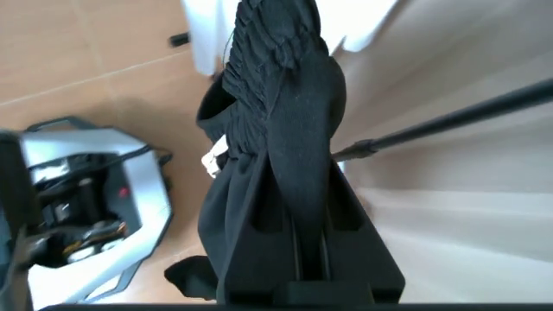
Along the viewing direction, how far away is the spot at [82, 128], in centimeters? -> 96.4
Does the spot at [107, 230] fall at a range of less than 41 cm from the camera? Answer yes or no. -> no
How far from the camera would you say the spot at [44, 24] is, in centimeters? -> 109.0
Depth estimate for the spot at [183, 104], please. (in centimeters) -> 118.5
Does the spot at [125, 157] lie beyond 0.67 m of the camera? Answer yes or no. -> yes
